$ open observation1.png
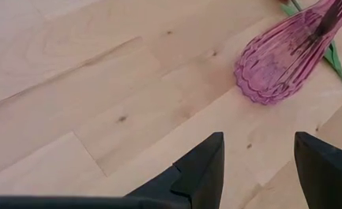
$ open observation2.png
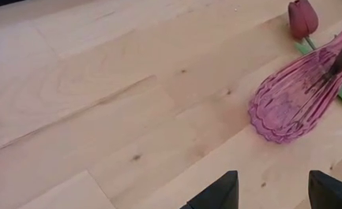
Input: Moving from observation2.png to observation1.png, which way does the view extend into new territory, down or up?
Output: Down.
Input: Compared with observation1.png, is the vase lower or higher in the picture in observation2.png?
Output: Lower.
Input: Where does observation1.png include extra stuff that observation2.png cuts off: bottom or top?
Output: Bottom.
